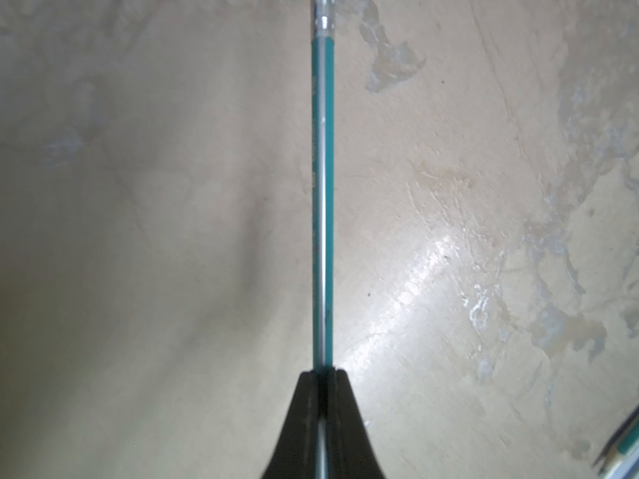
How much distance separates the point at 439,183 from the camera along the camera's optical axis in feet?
0.463

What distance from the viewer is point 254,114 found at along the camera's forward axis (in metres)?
0.134

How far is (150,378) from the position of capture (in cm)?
14.6

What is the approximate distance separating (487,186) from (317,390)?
0.130m

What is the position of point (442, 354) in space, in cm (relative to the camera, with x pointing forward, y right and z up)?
(15.1, 7.0, -6.1)

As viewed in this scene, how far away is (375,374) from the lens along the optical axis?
150 mm

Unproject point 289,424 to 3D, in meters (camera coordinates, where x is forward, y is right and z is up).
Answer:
(0.068, -0.007, -0.043)

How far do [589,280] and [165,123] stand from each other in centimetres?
24.4

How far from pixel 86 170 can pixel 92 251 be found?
3.8 centimetres

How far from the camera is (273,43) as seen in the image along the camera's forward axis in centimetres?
13.1

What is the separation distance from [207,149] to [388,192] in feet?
0.309

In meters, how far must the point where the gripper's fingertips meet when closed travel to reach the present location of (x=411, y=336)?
0.071

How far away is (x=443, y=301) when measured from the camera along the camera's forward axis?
14.8 cm

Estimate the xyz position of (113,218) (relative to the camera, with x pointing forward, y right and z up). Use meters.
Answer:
(0.137, -0.102, 0.010)

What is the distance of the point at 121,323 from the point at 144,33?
0.134m

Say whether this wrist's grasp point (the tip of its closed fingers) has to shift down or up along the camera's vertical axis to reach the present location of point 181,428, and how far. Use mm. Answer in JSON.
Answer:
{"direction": "down", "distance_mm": 47}

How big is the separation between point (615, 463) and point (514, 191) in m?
0.174

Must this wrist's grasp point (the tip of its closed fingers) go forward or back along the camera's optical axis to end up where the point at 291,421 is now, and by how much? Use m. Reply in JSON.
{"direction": "back", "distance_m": 0.027}

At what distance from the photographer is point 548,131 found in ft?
0.461

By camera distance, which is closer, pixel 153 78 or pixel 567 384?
pixel 153 78

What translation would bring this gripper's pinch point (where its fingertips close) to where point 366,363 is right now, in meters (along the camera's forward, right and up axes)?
(0.053, 0.023, -0.016)

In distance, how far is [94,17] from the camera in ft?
0.418

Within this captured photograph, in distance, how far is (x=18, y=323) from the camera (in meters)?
0.140

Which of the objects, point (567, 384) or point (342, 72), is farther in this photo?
point (567, 384)
